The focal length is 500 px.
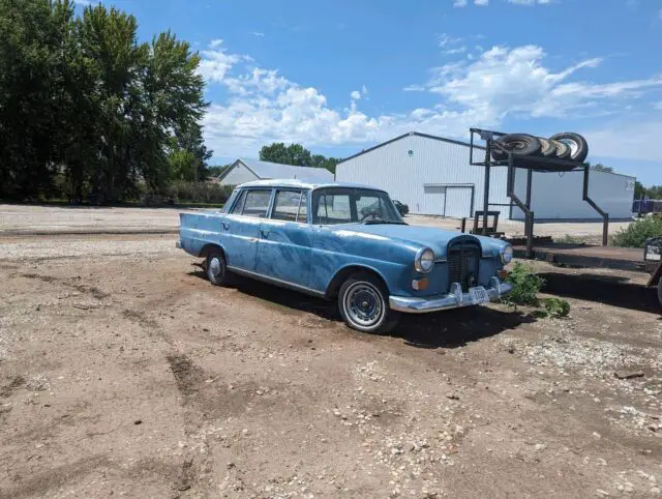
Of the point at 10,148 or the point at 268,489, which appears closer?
the point at 268,489

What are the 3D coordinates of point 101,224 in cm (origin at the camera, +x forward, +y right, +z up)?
(1781, -813, 90)

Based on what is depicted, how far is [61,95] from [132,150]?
5.72m

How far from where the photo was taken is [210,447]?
314cm

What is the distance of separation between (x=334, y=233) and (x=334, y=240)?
3.6 inches

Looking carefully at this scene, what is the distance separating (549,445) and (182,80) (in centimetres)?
3923

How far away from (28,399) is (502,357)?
4139mm

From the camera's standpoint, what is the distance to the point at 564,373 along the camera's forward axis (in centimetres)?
462

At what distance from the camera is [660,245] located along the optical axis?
670 centimetres

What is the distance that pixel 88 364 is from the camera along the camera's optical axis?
14.4 ft

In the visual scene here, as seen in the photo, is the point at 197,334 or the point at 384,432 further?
the point at 197,334

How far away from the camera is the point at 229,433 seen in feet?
10.9

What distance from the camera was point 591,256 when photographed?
296 inches

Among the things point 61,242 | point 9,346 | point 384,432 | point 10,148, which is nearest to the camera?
point 384,432

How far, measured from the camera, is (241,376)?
169 inches

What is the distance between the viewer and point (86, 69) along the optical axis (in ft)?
109

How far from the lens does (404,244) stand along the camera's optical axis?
5.16 meters

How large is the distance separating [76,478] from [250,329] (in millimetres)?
2958

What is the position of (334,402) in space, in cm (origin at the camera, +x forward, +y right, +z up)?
(386, 3, -117)

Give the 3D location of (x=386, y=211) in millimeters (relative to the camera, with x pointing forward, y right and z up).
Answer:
(6691, 738, 503)

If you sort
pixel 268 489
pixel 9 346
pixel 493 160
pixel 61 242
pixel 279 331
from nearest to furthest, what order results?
pixel 268 489 < pixel 9 346 < pixel 279 331 < pixel 493 160 < pixel 61 242

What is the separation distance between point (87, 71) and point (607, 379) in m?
36.4

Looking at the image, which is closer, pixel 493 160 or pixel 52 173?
pixel 493 160
